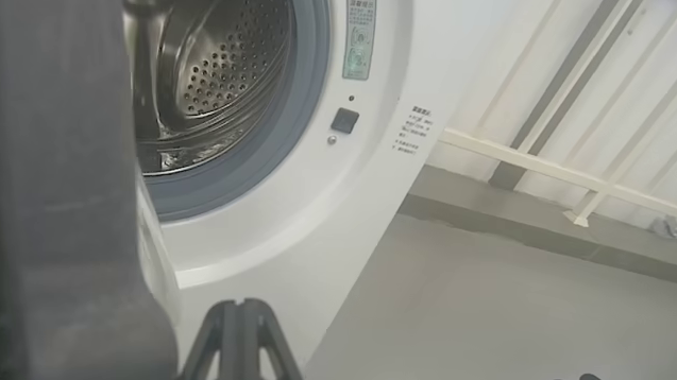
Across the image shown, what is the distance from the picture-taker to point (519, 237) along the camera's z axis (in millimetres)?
1507

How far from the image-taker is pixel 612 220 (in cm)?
175.0

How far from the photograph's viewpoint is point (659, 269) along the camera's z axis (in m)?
1.661

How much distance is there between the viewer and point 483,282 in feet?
4.173

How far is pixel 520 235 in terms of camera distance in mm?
1505

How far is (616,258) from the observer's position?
1.614m

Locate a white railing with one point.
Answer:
(638, 64)
